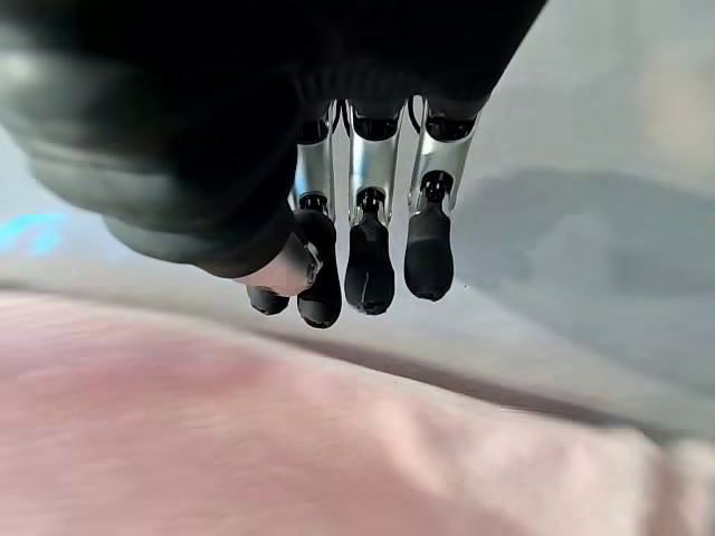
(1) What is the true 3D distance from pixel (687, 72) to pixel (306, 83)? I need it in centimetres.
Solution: approx 20.7 cm
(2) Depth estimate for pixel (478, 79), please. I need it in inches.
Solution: It's about 3.1 in away.
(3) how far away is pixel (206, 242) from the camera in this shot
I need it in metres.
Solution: It's roughly 0.068 m from the lens.
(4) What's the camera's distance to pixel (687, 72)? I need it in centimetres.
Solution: Around 16.5 cm.
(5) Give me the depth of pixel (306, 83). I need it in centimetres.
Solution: Approximately 7.0 cm.
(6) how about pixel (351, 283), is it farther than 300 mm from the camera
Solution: no
